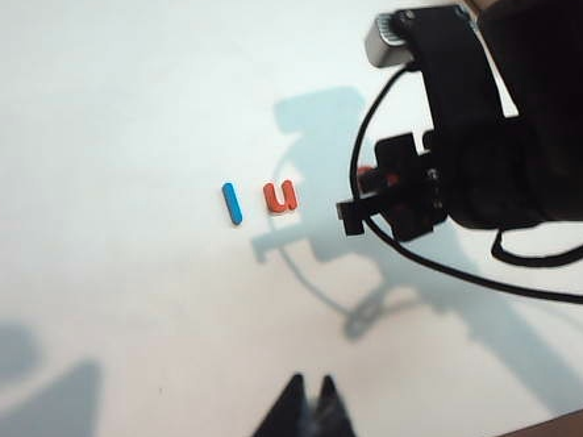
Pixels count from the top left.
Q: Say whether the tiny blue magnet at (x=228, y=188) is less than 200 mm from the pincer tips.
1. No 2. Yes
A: 1. No
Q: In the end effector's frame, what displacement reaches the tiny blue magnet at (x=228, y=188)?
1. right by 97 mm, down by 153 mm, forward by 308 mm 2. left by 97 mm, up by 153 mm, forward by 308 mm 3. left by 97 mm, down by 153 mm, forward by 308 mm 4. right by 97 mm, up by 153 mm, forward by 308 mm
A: 3. left by 97 mm, down by 153 mm, forward by 308 mm
